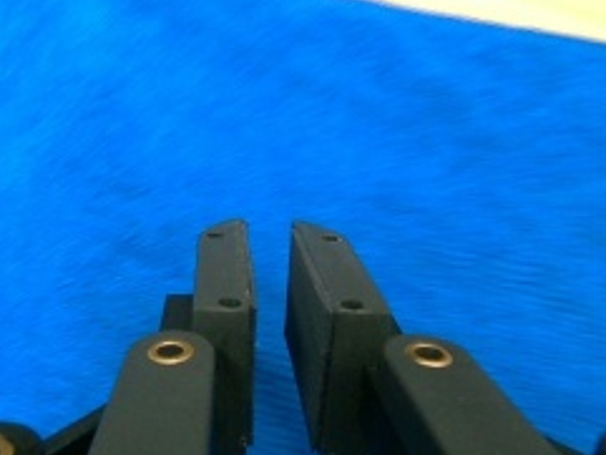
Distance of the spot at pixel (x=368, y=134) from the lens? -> 17.0 centimeters
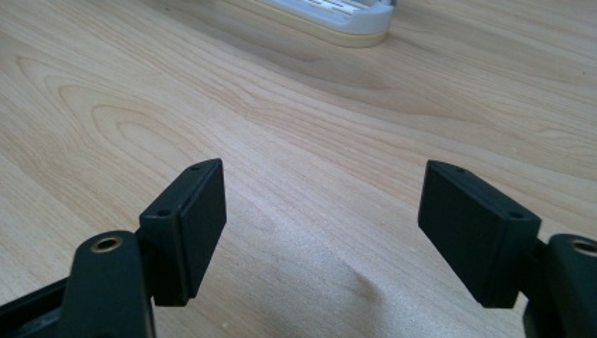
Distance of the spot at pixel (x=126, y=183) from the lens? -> 13.9 centimeters
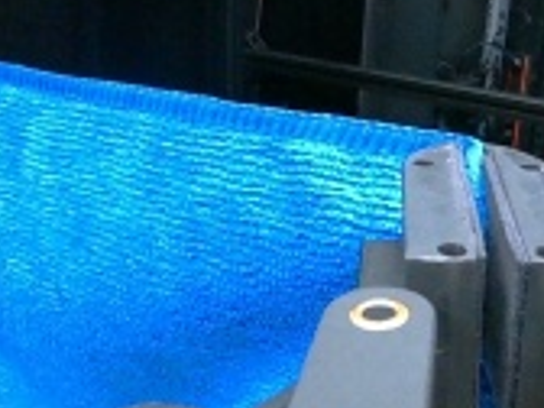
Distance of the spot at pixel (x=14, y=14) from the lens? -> 137.7 centimeters
